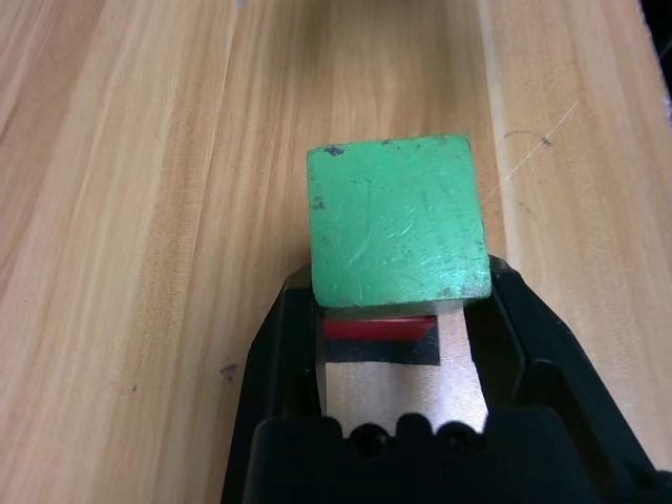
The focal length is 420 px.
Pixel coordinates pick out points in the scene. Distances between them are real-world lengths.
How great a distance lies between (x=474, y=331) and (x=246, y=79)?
179mm

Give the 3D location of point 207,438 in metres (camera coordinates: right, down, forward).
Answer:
(-0.051, 0.073, 0.162)

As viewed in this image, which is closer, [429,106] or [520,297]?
[520,297]

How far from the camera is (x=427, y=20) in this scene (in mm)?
233

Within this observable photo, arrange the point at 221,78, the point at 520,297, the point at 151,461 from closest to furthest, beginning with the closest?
the point at 520,297
the point at 151,461
the point at 221,78

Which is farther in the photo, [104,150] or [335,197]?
[104,150]

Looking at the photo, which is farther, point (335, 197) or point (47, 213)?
point (47, 213)

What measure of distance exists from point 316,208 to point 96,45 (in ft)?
0.64

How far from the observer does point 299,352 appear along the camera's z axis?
0.09 m

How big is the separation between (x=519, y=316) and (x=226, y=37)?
21.6 centimetres

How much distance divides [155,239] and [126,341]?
0.154 ft

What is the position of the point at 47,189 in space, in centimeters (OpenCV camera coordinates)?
(-13.8, -3.1, 19.7)

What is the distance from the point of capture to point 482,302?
0.339 feet

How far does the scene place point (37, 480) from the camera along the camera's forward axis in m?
0.15

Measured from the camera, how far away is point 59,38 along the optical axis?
0.22m

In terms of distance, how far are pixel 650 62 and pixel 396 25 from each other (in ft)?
0.46

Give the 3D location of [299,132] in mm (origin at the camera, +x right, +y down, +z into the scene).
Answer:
(-19, -62, 212)

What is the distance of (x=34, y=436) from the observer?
16.1cm

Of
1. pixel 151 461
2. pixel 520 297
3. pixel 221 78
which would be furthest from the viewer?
pixel 221 78

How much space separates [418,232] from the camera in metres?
0.10

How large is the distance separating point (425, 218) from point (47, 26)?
0.25 m

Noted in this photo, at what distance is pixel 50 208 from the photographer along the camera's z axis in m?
0.19

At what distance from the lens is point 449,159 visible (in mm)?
107
